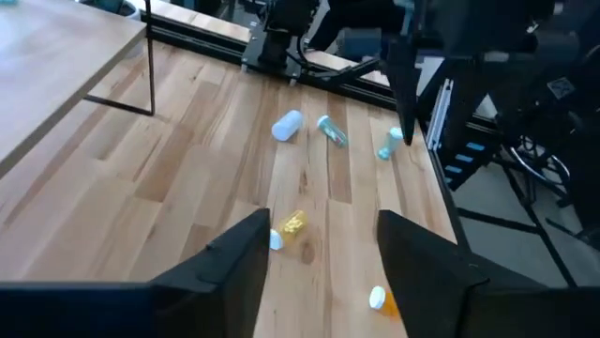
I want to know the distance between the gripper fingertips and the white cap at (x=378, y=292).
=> about 30.5 centimeters
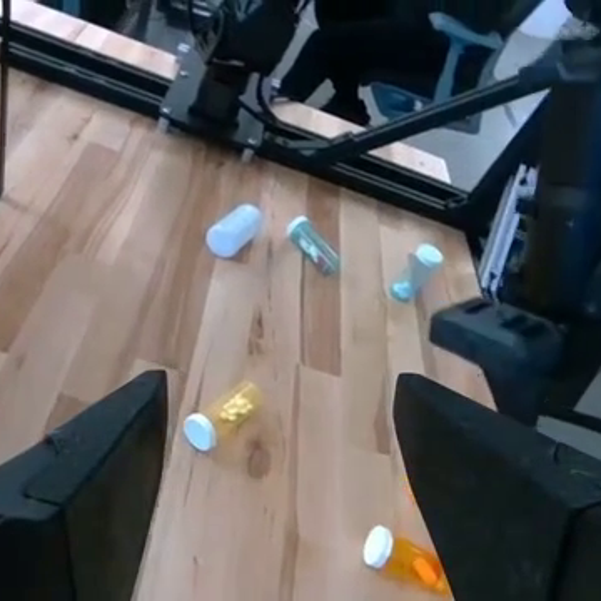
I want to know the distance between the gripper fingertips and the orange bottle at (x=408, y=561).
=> about 32.9 centimeters
